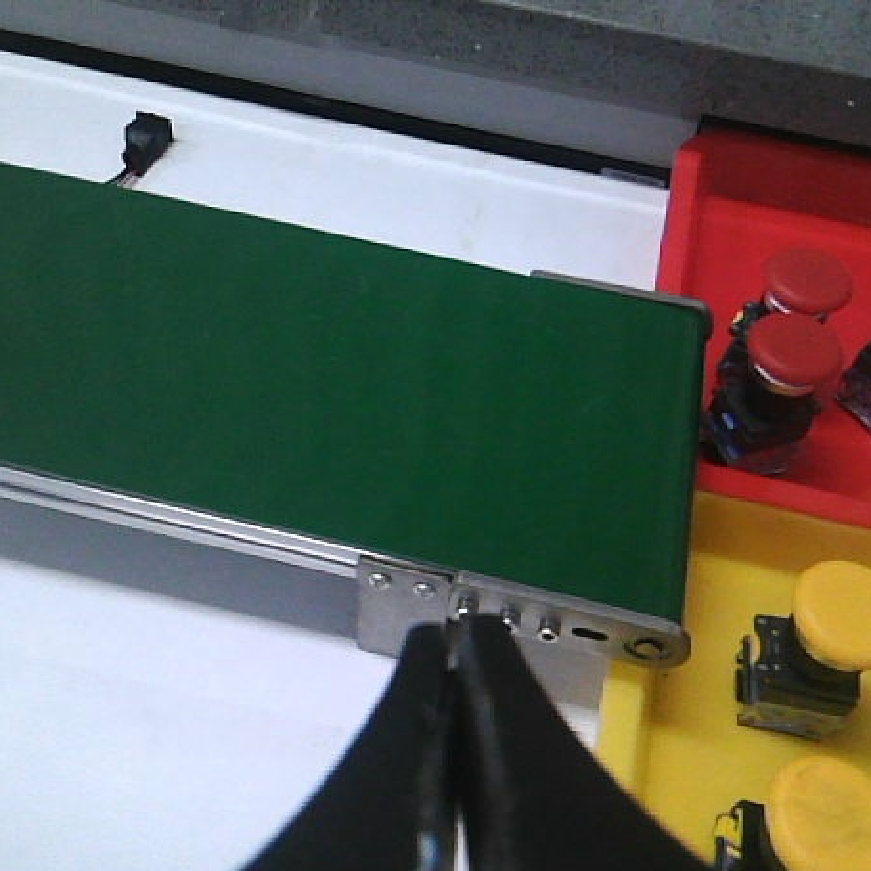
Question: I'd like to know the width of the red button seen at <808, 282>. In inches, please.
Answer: 1.4 in

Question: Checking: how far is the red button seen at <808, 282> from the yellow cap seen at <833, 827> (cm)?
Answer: 22.6 cm

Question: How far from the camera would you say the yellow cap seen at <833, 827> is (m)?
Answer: 0.264 m

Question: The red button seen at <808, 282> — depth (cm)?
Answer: 40.1 cm

